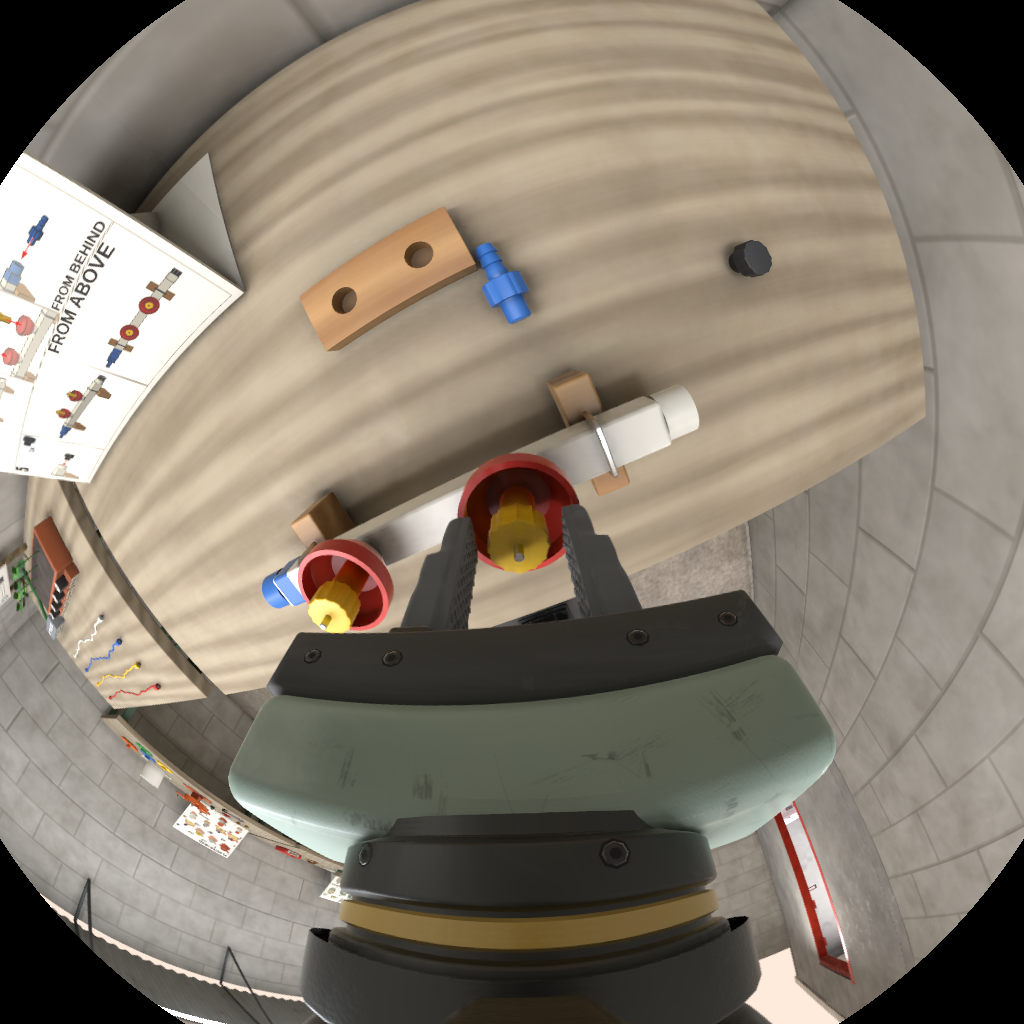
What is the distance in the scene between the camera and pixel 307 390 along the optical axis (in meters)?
0.25

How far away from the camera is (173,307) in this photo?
17.2 cm

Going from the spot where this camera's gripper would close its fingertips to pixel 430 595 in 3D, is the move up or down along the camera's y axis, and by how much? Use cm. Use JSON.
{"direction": "down", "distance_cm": 1.7}

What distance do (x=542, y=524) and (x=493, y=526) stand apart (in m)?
0.02

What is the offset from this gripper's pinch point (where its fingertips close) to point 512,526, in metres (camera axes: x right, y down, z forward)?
(-0.003, -0.003, -0.020)

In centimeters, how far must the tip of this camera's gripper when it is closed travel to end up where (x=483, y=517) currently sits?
3.4

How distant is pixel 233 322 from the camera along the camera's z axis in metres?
0.22

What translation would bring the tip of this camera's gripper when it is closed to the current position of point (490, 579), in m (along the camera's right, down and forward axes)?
(-0.022, 0.052, 0.161)

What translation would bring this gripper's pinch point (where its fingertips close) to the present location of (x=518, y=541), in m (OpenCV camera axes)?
(0.000, 0.003, -0.017)

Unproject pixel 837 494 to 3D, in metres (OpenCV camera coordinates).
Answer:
(0.776, -0.042, 0.630)

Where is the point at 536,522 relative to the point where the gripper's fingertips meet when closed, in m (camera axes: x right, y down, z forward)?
(0.007, -0.004, -0.017)

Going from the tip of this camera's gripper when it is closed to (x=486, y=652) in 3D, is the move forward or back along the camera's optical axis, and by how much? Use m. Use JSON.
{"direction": "back", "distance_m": 0.094}

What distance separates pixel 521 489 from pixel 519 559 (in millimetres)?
51

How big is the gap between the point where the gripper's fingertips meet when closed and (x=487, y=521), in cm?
3.4

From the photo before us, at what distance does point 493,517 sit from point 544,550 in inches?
1.04

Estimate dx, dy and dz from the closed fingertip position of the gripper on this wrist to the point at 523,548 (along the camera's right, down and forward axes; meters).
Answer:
(0.002, 0.006, -0.018)

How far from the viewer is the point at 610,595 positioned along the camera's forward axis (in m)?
0.10

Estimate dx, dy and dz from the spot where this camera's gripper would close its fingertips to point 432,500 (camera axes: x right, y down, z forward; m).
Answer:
(-0.050, -0.015, 0.050)

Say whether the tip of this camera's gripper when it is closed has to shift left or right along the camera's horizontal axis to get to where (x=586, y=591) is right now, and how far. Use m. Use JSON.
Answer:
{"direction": "right", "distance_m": 0.019}

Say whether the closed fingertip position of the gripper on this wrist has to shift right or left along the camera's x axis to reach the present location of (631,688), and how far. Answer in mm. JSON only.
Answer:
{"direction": "right", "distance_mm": 18}
